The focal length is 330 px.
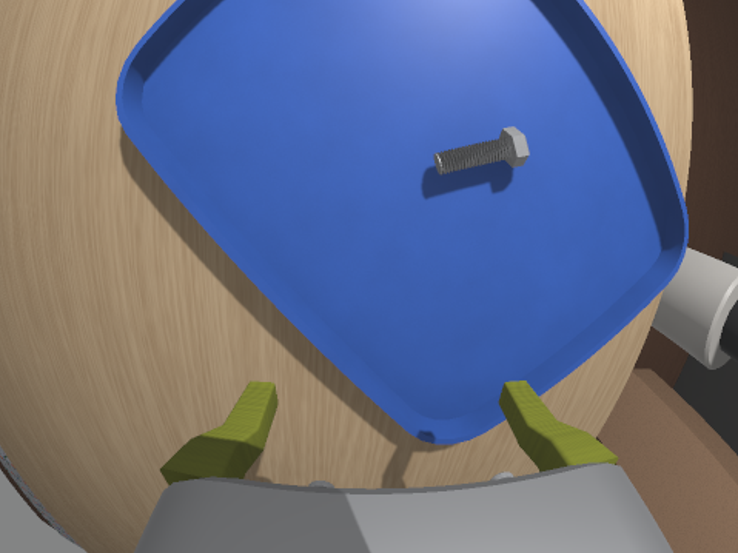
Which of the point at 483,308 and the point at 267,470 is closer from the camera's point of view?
the point at 483,308

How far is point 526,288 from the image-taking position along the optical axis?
0.508ft

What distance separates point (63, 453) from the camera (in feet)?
0.72

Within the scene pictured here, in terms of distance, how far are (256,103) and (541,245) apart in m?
0.15

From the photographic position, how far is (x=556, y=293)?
15.6cm

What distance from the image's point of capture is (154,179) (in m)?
0.14

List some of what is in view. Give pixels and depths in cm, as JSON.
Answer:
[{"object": "bolt", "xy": [486, 153], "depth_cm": 12.4}, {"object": "tray", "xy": [348, 130], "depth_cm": 13.2}]

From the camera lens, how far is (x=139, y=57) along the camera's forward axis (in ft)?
0.34

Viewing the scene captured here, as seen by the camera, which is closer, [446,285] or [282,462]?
[446,285]

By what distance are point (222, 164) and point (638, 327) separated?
266 millimetres

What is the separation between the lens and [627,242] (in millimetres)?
146

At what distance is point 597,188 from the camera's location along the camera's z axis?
5.43 inches

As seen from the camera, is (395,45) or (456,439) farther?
(456,439)

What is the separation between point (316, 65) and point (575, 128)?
127 millimetres

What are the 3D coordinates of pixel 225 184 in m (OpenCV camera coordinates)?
(-0.066, -0.044, 0.139)

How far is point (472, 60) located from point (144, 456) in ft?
1.18

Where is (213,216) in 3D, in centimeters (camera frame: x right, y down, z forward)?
(-6.9, -2.7, 13.2)

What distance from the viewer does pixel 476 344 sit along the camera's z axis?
0.540ft
